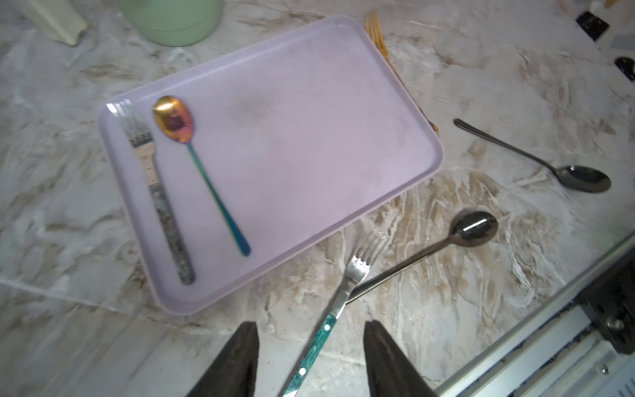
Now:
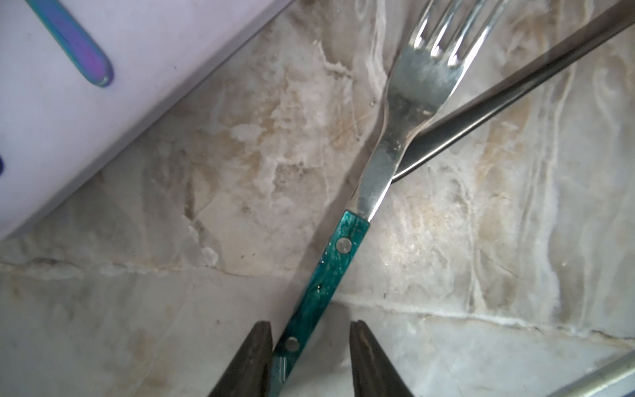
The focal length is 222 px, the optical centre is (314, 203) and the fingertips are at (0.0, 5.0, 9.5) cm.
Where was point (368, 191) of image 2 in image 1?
[337, 307]
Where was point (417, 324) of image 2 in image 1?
[355, 368]
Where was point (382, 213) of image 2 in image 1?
[342, 316]
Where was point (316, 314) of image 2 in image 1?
[313, 358]
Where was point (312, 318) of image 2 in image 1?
[311, 360]
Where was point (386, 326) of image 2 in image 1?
[342, 368]
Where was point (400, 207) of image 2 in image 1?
[348, 314]
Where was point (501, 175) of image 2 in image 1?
[383, 306]
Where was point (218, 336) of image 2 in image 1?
[267, 370]
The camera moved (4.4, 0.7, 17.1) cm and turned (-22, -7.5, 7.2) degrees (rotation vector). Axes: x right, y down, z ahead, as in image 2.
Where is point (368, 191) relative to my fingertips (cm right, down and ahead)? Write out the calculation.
In image 1: (337, 307)
Lens distortion: small, but non-square pixels can throw off triangulation
Depth by eye: about 9.3 cm
Right of the camera = (x - centre x) * depth / focal length = (368 - 314) * 9.3 / 222 = 2.3 cm
Down from the camera = (y - centre y) * depth / focal length = (191 - 203) * 9.3 / 222 = -0.5 cm
From the fingertips = (right, down, depth) - fingertips = (2.3, -0.5, 9.3) - (0.0, 5.0, 9.5) = (2.3, -5.5, -0.2) cm
Between the fingers? no
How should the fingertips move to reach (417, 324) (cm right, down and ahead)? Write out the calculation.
In image 1: (355, 368)
Lens distortion: small, but non-square pixels can throw off triangulation
Depth by eye: about 9.9 cm
Right of the camera: about 4.6 cm
Down from the camera: about 5.1 cm
From the fingertips = (right, down, depth) - fingertips = (4.6, 5.1, 9.9) - (0.0, 5.0, 9.5) = (4.6, 0.1, 0.4) cm
Between the fingers? maybe
